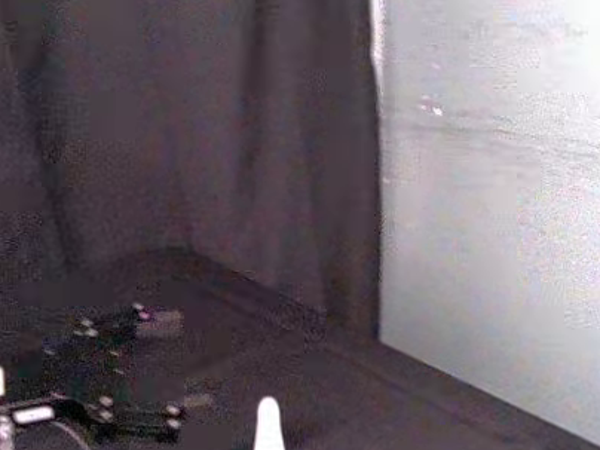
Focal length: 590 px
**Estimate, in the real 3D scene, the distance from point (569, 42) to point (429, 306). Report lengths in mm.**
Approximately 434 millimeters.

**Estimate, in the real 3D scene, the distance from point (343, 429) to point (477, 161). Report lengths in mm.**
Approximately 482 millimeters.

**Estimate, in the real 3D scene, the distance from point (51, 89) to point (239, 428). Report lengths in mm.**
Approximately 520 millimeters.

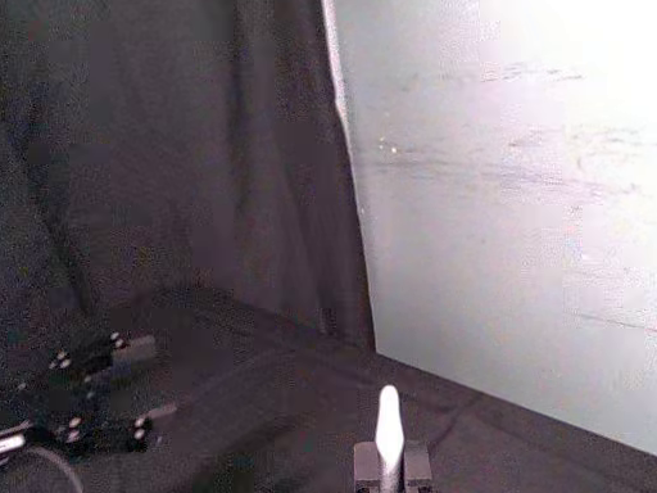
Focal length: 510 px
**Estimate, in the real 3D scene, the distance from point (643, 293) to point (291, 213). Report lengths in mm.**
Approximately 590 millimeters.

**Estimate, in the real 3D scene, the distance from point (462, 40) to point (511, 254). Report lengths in mm.**
Approximately 324 millimeters.

**Estimate, in the real 3D scene, the distance from point (318, 123) to point (89, 424). Report lengths in mm.**
Approximately 653 millimeters.

